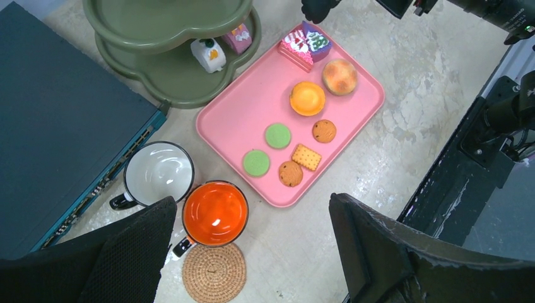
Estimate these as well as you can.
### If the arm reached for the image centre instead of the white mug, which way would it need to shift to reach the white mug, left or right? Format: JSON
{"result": "left"}

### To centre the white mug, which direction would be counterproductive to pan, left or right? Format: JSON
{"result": "right"}

